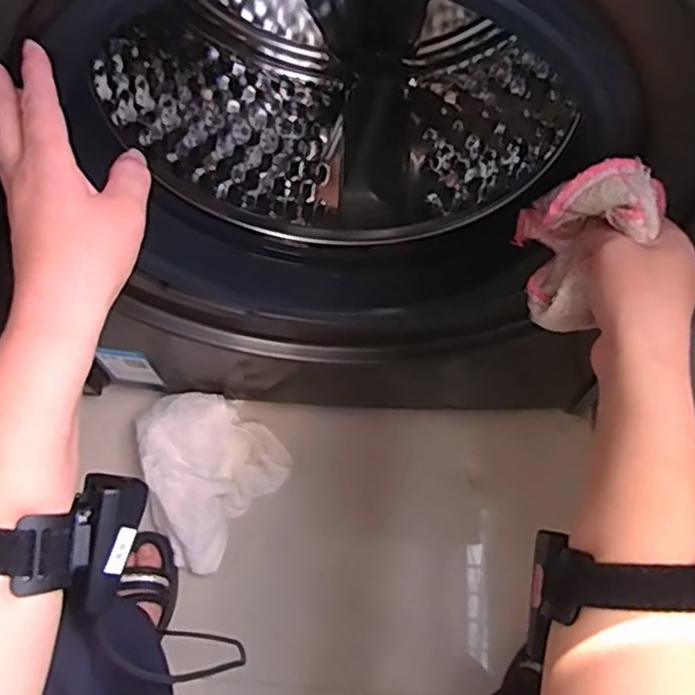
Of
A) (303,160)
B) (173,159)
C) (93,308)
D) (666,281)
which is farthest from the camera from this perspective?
(303,160)

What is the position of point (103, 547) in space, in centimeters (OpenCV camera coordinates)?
(-13.0, 10.6, 35.5)

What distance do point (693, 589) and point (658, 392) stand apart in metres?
0.10

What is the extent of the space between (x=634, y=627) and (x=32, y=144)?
1.202 ft

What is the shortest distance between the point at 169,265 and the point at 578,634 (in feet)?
1.50

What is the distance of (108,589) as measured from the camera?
36.0cm

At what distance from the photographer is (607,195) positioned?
0.40 m

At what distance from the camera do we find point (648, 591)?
0.30 m

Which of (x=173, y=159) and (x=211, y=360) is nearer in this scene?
(x=173, y=159)

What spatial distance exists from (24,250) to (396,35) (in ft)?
2.09

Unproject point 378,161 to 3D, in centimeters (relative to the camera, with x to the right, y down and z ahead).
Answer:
(3.7, -21.8, 78.2)

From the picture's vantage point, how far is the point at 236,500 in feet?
2.76

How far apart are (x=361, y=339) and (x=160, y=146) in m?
0.30

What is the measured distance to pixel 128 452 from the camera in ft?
2.81

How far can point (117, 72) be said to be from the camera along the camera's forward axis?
68.3 cm

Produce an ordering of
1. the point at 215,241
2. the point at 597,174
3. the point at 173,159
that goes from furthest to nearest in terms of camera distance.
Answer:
1. the point at 173,159
2. the point at 215,241
3. the point at 597,174

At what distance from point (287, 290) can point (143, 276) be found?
0.445 ft

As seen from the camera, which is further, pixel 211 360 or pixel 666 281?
pixel 211 360

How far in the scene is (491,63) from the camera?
0.81 metres

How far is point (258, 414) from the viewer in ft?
2.90

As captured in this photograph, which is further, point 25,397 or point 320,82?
point 320,82

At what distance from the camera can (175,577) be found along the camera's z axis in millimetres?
807

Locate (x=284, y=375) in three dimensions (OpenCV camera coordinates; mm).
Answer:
(-84, 37, 878)
